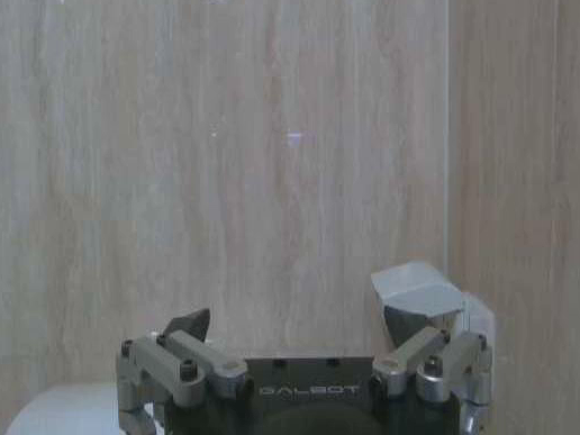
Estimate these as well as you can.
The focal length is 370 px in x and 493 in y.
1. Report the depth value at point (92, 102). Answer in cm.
Around 58.9 centimeters.
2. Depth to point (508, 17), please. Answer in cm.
Around 44.2 centimeters.
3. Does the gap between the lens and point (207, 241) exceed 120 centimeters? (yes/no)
No.
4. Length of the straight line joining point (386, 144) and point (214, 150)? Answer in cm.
Around 27.8 centimeters.
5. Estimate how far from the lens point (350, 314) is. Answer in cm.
Around 60.8 centimeters.
